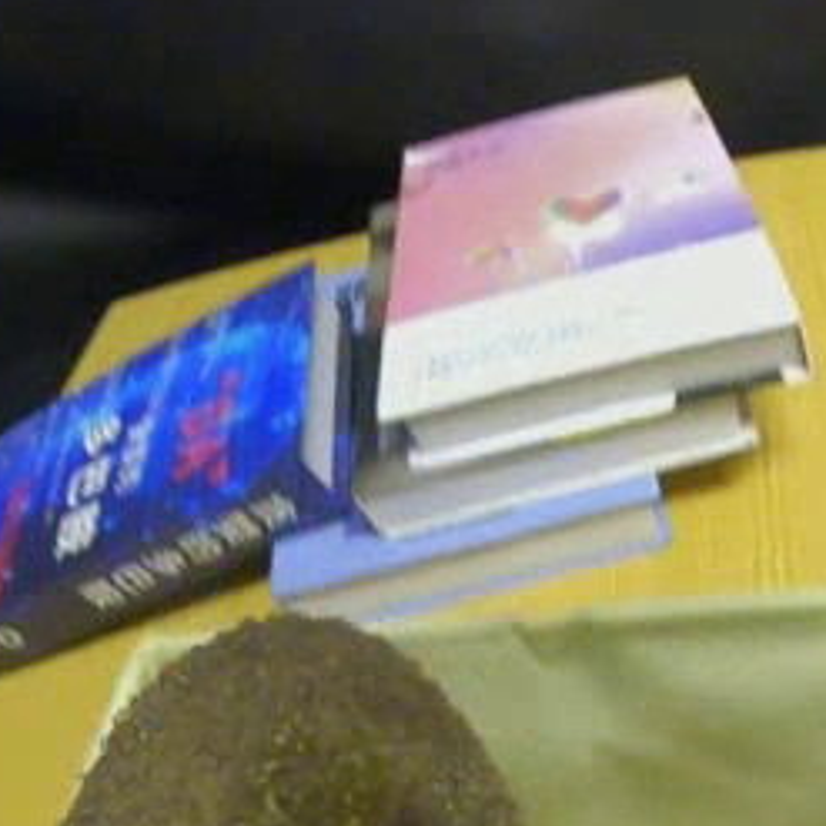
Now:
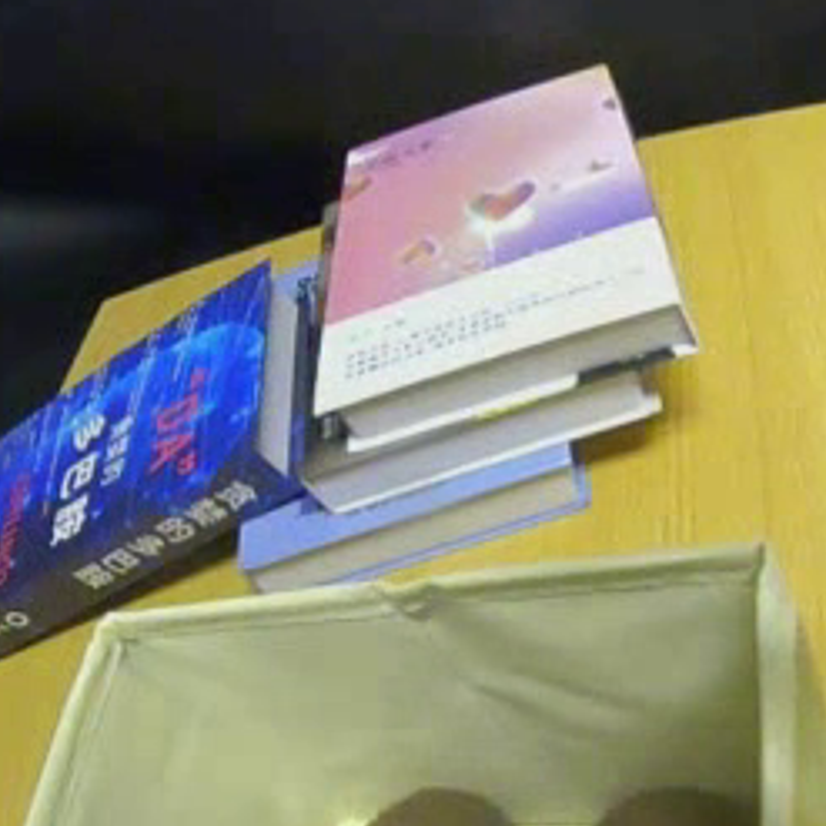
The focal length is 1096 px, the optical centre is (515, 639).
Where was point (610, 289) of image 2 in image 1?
[716, 303]
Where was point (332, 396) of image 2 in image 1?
[397, 402]
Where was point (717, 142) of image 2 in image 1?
[789, 171]
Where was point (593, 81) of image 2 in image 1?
[677, 94]
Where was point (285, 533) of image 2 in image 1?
[327, 557]
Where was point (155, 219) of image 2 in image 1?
[174, 220]
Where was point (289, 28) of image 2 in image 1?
[346, 23]
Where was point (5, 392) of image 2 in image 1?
out of view
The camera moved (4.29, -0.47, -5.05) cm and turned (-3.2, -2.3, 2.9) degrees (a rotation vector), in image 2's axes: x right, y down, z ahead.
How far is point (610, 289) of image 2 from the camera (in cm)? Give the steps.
Same point in image 1: (716, 303)
Lens distortion: too large to triangulate
Depth ≈ 41.1 cm
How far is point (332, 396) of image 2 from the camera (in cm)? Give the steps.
Same point in image 1: (397, 402)
Lens distortion: too large to triangulate
Depth ≈ 43.4 cm
